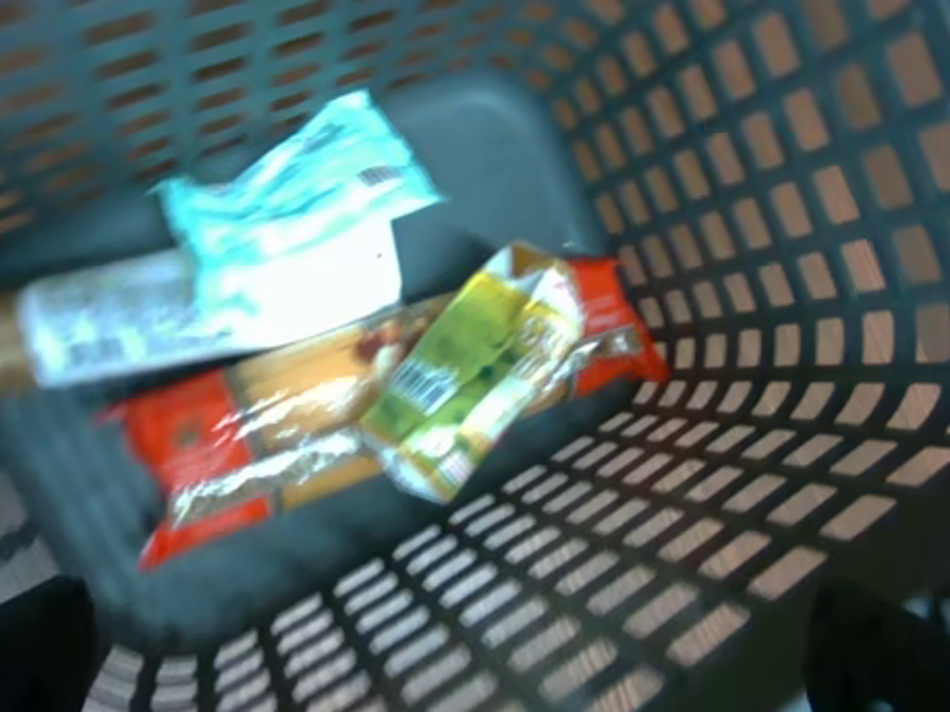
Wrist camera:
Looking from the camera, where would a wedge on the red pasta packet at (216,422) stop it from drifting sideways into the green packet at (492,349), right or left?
right
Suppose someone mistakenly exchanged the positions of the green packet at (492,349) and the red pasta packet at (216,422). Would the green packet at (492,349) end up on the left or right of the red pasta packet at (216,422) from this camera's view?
left
